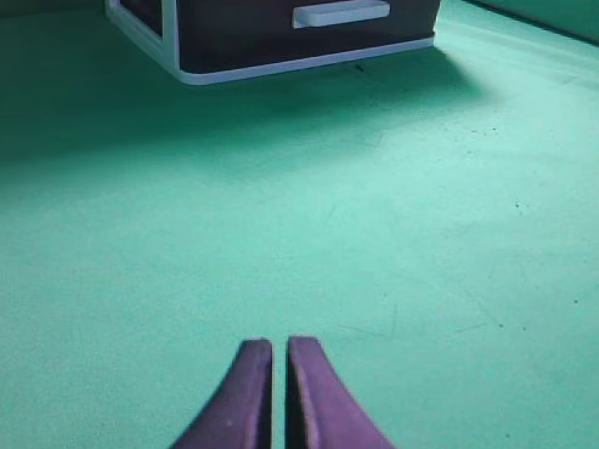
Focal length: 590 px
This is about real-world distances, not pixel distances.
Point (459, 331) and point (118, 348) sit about 17.7 cm from each other.
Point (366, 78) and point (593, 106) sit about 24.2 cm from each other.
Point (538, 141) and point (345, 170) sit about 20.7 cm from each other.
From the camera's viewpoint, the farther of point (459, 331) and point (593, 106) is point (593, 106).
